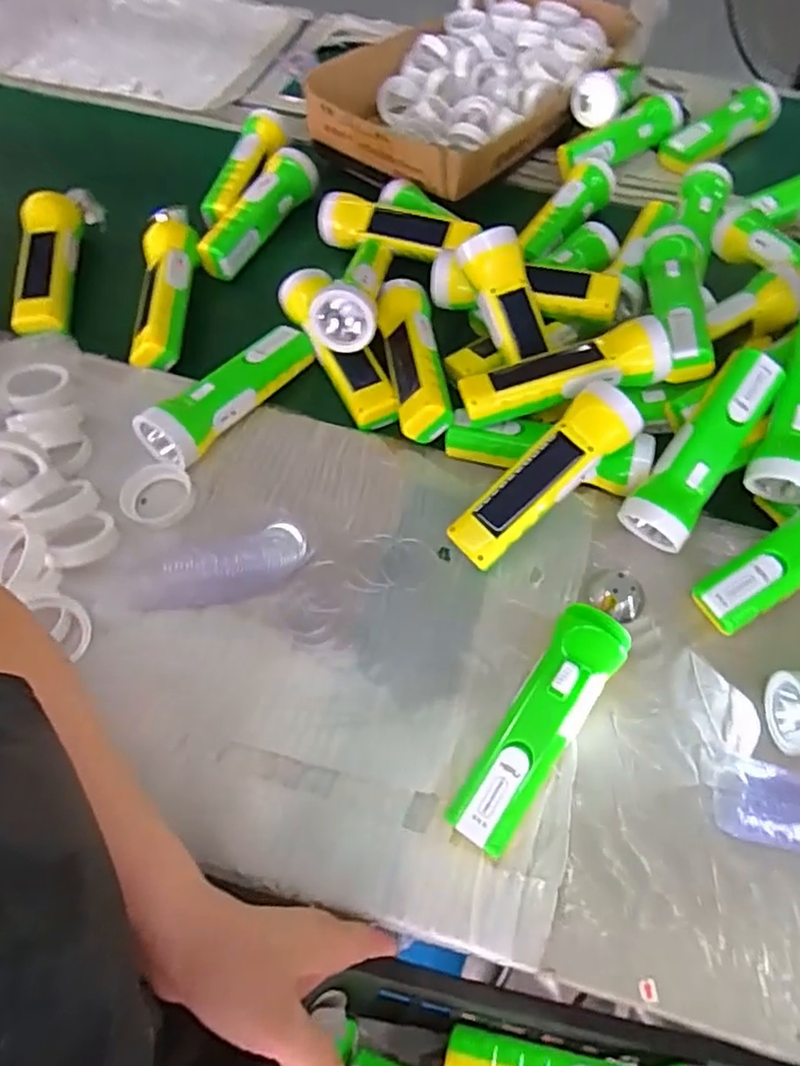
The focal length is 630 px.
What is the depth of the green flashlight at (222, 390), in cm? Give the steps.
Opposite edges: (147, 452), (307, 337)
True size ~ 16.6 cm
Size in the image = sqrt((307 - 147)**2 + (452 - 337)**2) = 197 px
Distance = focal length * true size / size in the image = 630 * 16.6 / 197 = 53.1 cm
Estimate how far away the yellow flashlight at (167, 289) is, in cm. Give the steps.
Opposite edges: (174, 207), (156, 370)
True size ~ 15.3 cm
Size in the image = sqrt((174 - 156)**2 + (370 - 207)**2) = 164 px
Distance = focal length * true size / size in the image = 630 * 15.3 / 164 = 58.8 cm
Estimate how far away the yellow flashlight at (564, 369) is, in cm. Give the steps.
Opposite edges: (465, 410), (670, 342)
True size ~ 17.5 cm
Size in the image = sqrt((670 - 465)**2 + (410 - 342)**2) = 216 px
Distance = focal length * true size / size in the image = 630 * 17.5 / 216 = 51.0 cm
